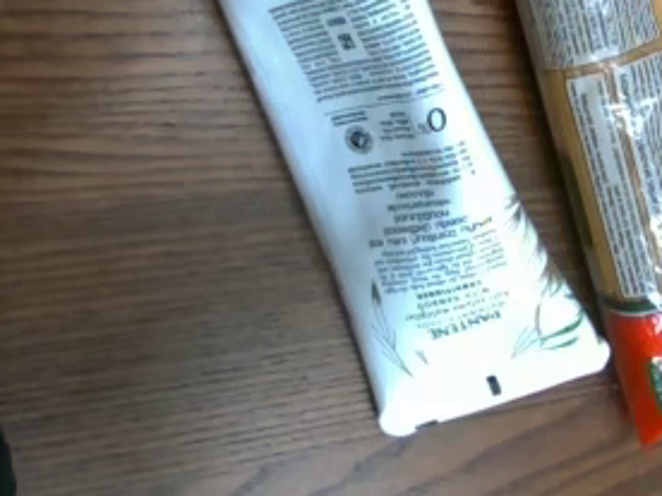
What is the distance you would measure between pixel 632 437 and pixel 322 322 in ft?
0.45

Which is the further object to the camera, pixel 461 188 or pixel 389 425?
pixel 389 425

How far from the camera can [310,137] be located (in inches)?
8.45

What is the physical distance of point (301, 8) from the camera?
19.0 centimetres

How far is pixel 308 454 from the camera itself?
0.26 meters

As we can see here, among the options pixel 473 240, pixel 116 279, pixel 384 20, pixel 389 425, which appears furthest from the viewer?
pixel 389 425

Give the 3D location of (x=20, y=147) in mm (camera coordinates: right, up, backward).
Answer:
(-83, 28, -217)

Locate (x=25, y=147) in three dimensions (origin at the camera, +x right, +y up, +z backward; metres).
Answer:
(-0.082, 0.028, -0.217)

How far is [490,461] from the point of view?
0.926ft

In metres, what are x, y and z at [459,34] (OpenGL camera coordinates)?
(0.040, 0.066, -0.236)

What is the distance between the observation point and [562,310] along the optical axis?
231 millimetres

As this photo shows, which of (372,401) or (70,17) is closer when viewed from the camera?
(70,17)

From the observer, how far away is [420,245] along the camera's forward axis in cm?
21.7

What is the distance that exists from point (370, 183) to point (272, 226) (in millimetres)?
40

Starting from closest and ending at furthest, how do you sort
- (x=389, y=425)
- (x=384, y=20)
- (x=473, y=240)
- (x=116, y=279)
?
(x=384, y=20), (x=473, y=240), (x=116, y=279), (x=389, y=425)

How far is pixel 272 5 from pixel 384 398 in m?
0.12

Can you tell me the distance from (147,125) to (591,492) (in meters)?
0.21

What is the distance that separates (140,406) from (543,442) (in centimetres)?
14.3

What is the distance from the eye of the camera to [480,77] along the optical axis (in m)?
0.24

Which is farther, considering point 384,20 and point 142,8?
point 142,8

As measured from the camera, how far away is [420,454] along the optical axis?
274mm

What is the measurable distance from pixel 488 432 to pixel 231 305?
10.5 cm

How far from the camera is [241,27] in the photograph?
20.1cm
